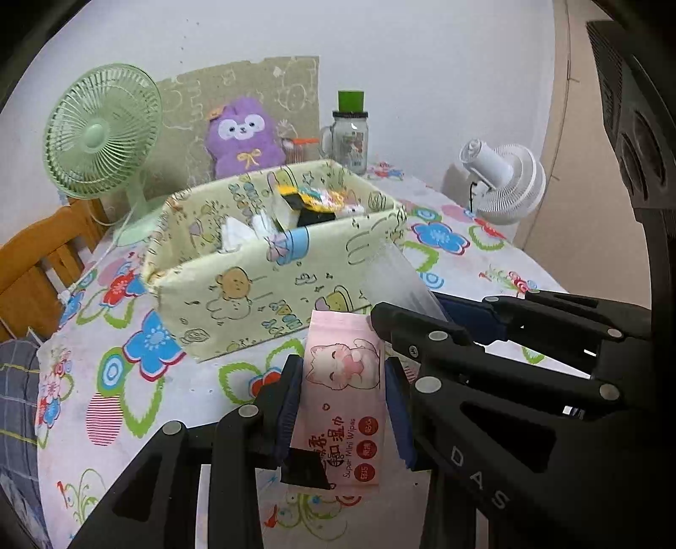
(1) How far is point 495,172 from me, looking through this camera, in centimeters? Just the number.
Solution: 59.2
(2) Distance of point 309,207 from the lens, in centimeters? Just the number.
Solution: 19.9
(3) From this vantage point, how far off is point 190,328, in centimeters? Just the number.
Solution: 15.9
(4) Can you tell if point 235,158 is more than 20 cm away from the camera?
Solution: Yes
